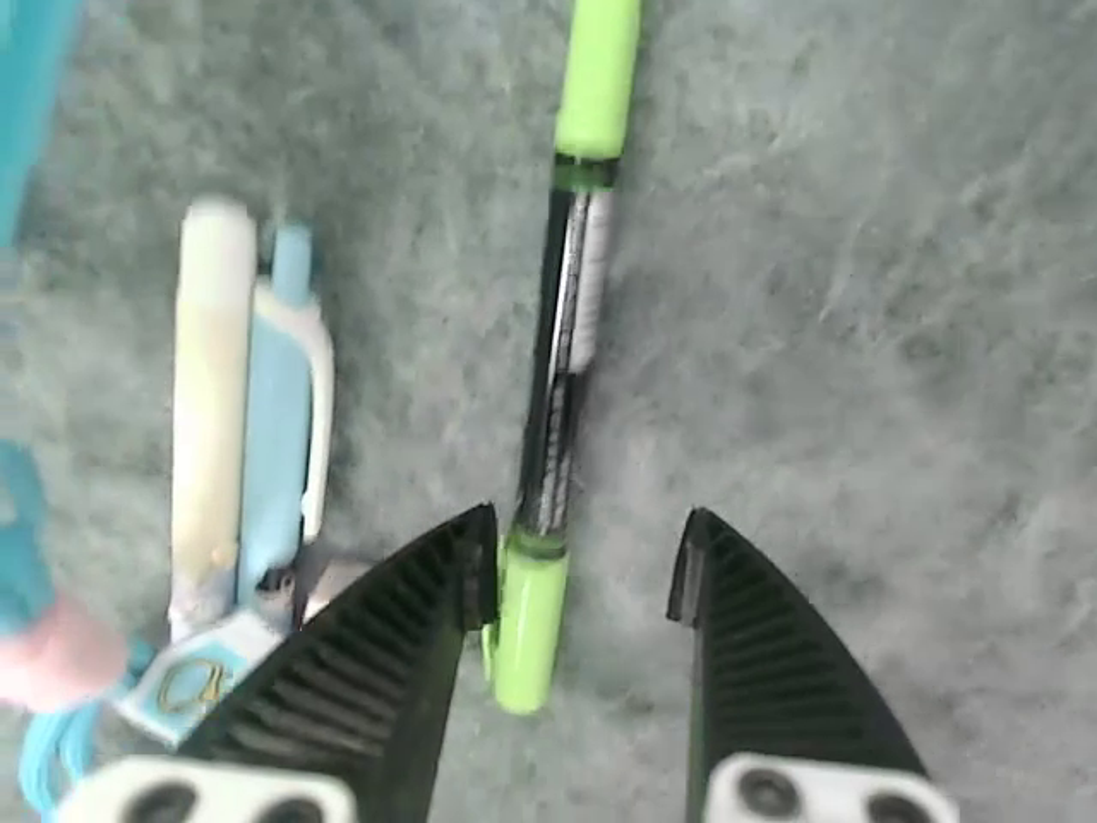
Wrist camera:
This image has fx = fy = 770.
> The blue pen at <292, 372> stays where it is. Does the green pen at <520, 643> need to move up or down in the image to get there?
up
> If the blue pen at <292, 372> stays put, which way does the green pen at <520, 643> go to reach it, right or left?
left
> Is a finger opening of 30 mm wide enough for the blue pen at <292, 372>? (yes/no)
yes
